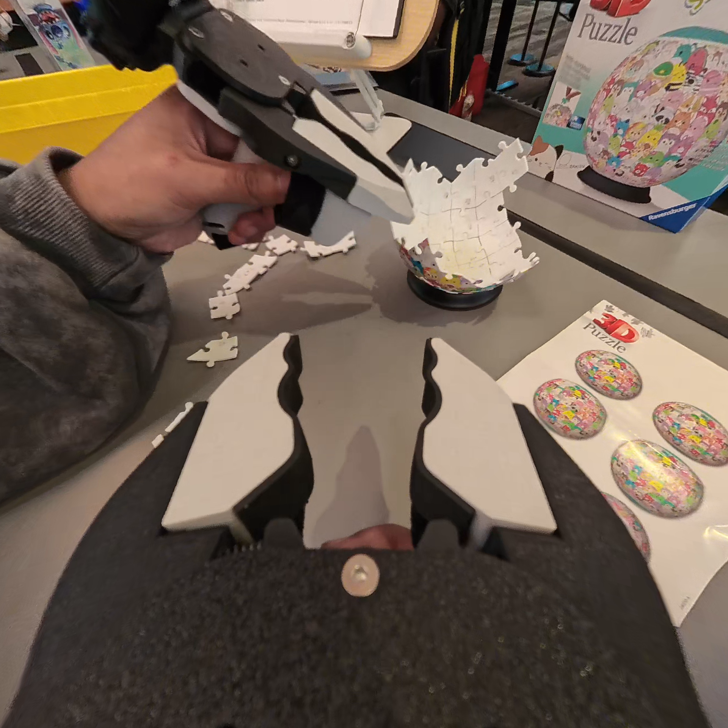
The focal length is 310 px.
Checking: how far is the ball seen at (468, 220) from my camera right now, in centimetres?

29.8 cm

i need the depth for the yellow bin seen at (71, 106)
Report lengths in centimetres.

44.6 cm

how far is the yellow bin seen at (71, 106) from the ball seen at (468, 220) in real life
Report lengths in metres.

0.599 m

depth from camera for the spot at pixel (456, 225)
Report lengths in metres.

0.298 m

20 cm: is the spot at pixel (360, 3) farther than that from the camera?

yes

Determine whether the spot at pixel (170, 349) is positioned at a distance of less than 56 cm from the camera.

yes

